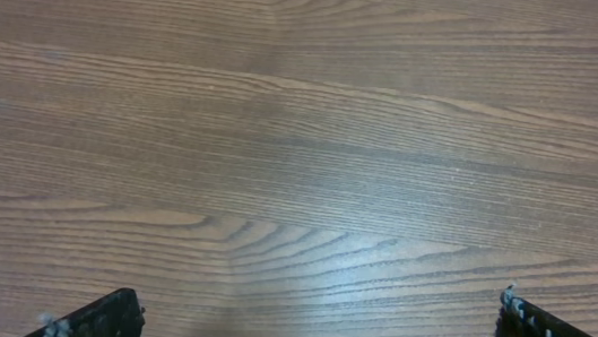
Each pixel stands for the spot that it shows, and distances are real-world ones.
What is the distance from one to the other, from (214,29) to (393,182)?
0.265 metres

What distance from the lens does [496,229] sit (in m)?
0.350

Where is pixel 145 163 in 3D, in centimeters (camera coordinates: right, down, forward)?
(-15.1, -0.5, 37.3)

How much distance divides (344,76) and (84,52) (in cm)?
28.4

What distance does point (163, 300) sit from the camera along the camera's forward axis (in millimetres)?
328

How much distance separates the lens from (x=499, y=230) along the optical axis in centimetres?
34.9

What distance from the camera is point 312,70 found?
1.351 ft

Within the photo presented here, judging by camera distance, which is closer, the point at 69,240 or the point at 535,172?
the point at 69,240

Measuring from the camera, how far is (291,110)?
0.394 meters

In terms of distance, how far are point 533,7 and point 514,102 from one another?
5.79 inches

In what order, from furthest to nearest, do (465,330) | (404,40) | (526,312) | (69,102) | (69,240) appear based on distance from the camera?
(404,40) > (69,102) > (69,240) > (465,330) > (526,312)

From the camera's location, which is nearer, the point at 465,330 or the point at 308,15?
the point at 465,330

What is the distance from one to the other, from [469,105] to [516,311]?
35.9 cm

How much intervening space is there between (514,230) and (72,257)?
1.378 feet

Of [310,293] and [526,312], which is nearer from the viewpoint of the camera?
[526,312]

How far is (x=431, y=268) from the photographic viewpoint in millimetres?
337

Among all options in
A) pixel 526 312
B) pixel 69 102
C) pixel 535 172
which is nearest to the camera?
pixel 526 312

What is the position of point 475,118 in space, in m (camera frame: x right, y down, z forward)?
(0.194, -0.055, 0.393)

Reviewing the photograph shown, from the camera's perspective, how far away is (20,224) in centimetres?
35.1

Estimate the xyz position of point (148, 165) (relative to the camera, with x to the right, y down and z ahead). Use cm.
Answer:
(-14.7, -0.2, 37.2)

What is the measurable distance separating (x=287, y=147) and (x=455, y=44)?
23.7 cm

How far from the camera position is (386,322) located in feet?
1.050

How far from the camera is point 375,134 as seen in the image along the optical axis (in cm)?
38.5
